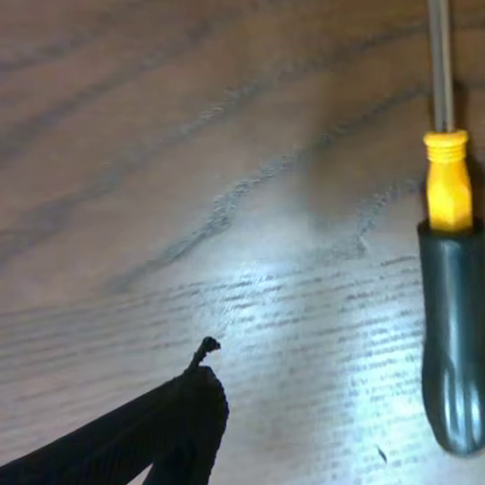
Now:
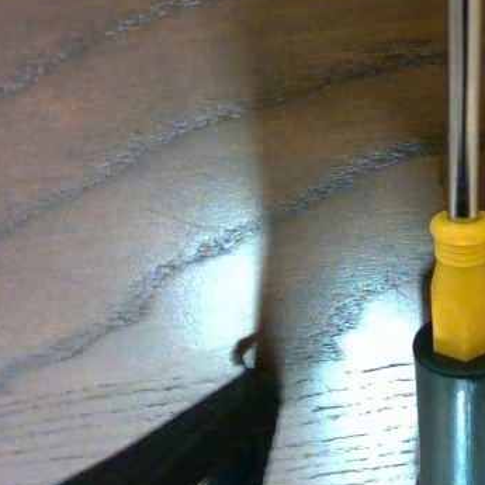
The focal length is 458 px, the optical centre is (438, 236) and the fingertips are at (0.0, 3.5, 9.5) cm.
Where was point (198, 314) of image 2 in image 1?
[263, 222]
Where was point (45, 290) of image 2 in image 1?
[158, 208]
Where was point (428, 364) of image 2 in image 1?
[426, 237]
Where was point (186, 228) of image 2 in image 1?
[256, 156]
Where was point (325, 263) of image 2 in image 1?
[352, 180]
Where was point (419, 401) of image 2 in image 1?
[422, 270]
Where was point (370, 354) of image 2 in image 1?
[386, 250]
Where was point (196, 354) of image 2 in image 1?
[260, 256]
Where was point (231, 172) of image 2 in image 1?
[289, 114]
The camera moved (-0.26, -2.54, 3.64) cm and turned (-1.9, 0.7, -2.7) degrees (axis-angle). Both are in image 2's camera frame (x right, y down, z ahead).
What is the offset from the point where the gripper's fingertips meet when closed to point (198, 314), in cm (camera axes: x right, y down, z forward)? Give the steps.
Match in image 1: (263, 222)
Lens distortion: small
Without the rotation = (263, 222) rotated by (1.9, -0.7, 2.7) degrees = (257, 198)
Shift in y = 198 - 314 = -116 px
Pixels from centre = 198 - 236 = -38 px
Depth = (focal length × move down - pixels from centre × move ahead) / shift = (458 × (-2.54) - (-38) × 3.64) / (-116) = (-1163.32 - (-138.32)) / (-116) = -1025 / (-116) = 8.8 cm
Right of the camera = (x - centre x) × depth / focal length = (198 - 438) × 8.8 / 458 = -4.6 cm
Down from the camera = (y - centre y) × depth / focal length = (314 - 236) × 8.8 / 458 = 1.5 cm
From the fingertips = (right, down, depth) - fingertips = (-4.6, 1.5, 8.8) - (0.0, 3.5, 9.5) = (-4.6, -2.0, -0.7) cm
Would the fingertips close on that exact spot? no
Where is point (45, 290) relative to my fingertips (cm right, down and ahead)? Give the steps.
Match in image 1: (158, 208)
Lens distortion: small
Without the rotation = (158, 208) rotated by (1.9, -0.7, 2.7) degrees = (151, 179)
Shift in y = 179 - 290 = -111 px
Pixels from centre = 179 - 236 = -57 px
Depth = (focal length × move down - pixels from centre × move ahead) / shift = (458 × (-2.54) - (-57) × 3.64) / (-111) = (-1163.32 - (-207.48)) / (-111) = -955.84 / (-111) = 8.6 cm
Right of the camera = (x - centre x) × depth / focal length = (45 - 438) × 8.6 / 458 = -7.4 cm
Down from the camera = (y - centre y) × depth / focal length = (290 - 236) × 8.6 / 458 = 1.0 cm
From the fingertips = (right, down, depth) - fingertips = (-7.4, 1.0, 8.6) - (0.0, 3.5, 9.5) = (-7.4, -2.5, -0.9) cm
Would the fingertips close on that exact spot? no
